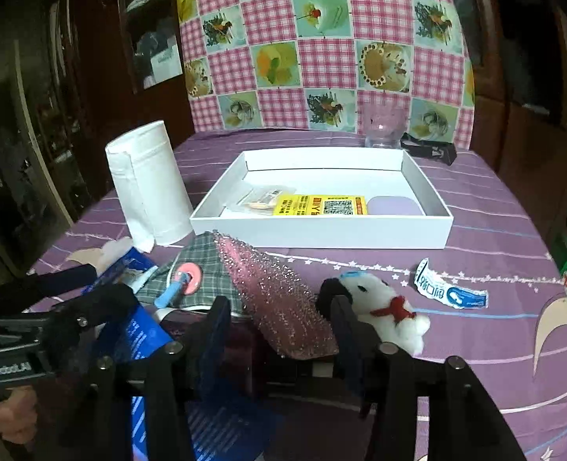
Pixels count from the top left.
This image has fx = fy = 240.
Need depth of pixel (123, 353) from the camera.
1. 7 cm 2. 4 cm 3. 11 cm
3
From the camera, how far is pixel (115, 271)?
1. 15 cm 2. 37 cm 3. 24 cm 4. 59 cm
3
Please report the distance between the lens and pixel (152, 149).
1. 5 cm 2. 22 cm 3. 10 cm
2
